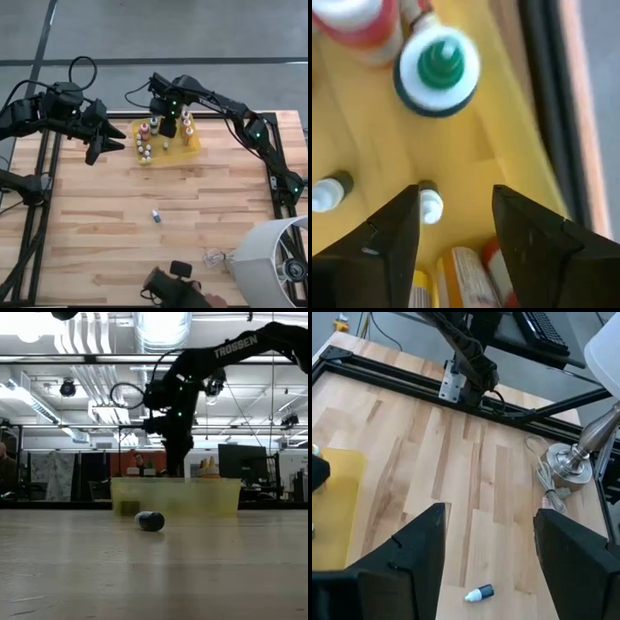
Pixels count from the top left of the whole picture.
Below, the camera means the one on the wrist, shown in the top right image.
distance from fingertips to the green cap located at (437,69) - 5.0 centimeters
